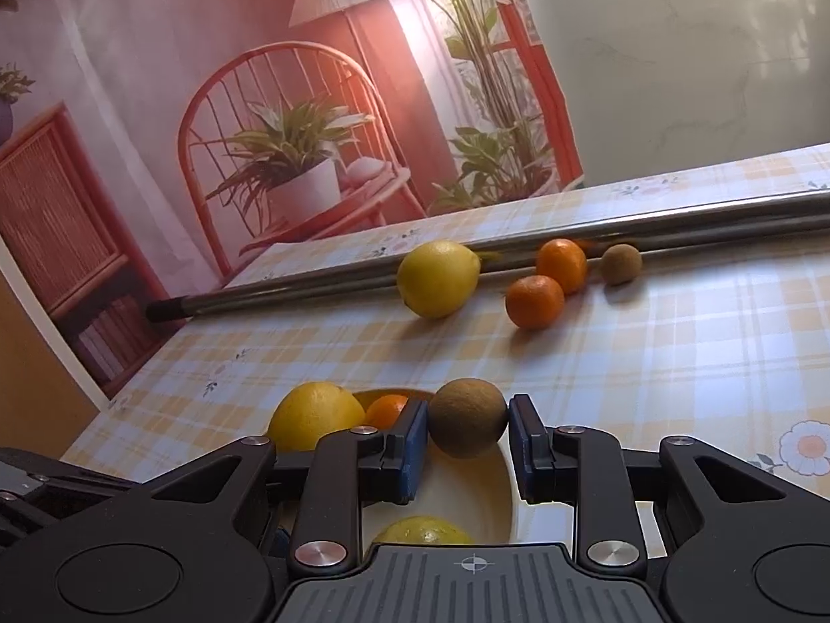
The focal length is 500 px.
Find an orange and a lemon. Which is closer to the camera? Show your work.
Orange: pixel (533, 298), depth ≈ 31.0 cm
Lemon: pixel (437, 278), depth ≈ 35.2 cm
Depths: 31.0 < 35.2
Closer: orange
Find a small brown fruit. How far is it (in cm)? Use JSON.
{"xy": [622, 262], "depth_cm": 32.1}
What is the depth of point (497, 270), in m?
0.394
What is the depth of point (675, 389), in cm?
23.6
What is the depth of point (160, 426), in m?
0.395
